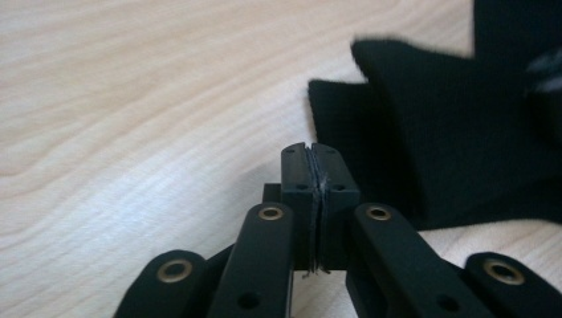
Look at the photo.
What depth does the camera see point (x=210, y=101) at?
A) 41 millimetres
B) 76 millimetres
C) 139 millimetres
C
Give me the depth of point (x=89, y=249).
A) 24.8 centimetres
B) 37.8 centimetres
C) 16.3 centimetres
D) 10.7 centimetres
D
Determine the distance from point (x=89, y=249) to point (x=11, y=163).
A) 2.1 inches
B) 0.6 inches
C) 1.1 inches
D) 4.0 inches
A
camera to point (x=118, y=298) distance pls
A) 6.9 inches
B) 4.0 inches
B
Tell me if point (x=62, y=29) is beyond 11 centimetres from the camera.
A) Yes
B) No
A
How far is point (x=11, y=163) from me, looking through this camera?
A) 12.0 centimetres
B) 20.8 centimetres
A
